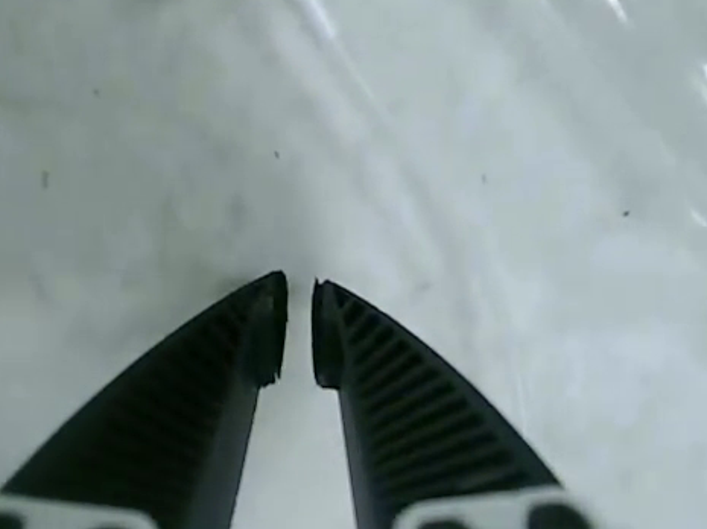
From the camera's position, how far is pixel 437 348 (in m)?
0.158

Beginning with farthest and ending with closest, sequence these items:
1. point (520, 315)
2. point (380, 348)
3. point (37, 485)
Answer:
point (520, 315), point (380, 348), point (37, 485)

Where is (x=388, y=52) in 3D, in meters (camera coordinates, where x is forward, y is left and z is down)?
(0.132, -0.007, -0.041)

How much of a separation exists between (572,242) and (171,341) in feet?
0.303

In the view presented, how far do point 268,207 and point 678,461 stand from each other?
0.130 meters

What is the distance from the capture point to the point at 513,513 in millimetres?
79

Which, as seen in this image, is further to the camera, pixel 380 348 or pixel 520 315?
pixel 520 315

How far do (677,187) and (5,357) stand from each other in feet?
0.483

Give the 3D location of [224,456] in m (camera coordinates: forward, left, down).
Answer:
(0.101, 0.019, 0.028)

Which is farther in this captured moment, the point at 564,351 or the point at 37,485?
the point at 564,351

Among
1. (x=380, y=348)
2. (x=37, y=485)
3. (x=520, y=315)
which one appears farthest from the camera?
(x=520, y=315)

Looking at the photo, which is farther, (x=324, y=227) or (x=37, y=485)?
(x=324, y=227)

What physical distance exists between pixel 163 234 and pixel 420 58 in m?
0.061

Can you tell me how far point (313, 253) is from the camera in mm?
140

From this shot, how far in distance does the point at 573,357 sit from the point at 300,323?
0.068 m

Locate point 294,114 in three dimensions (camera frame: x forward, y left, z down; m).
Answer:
(0.130, 0.011, -0.029)

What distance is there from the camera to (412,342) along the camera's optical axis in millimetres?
118

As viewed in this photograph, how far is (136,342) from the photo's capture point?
0.453 ft

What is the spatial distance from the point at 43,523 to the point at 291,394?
3.16 inches

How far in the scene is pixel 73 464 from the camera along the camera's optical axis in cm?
8.7

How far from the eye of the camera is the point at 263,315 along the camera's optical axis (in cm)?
12.2

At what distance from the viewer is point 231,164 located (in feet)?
0.428

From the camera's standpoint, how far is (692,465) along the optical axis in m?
0.186
